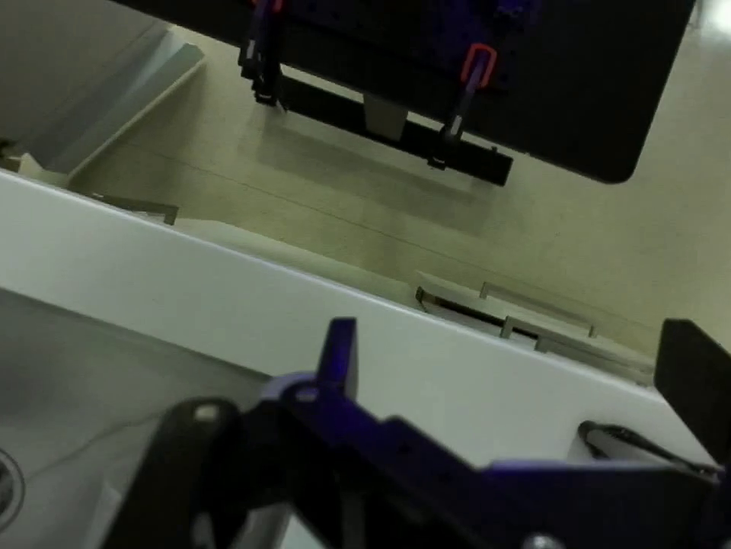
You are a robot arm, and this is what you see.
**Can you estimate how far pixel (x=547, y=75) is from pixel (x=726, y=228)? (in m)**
~1.217 m

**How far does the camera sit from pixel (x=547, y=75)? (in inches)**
~22.3 in

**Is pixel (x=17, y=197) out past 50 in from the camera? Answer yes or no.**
No

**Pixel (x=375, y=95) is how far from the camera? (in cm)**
~59.8 cm

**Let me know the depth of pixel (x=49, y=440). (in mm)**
~686 mm

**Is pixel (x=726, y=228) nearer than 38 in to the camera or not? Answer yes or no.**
No

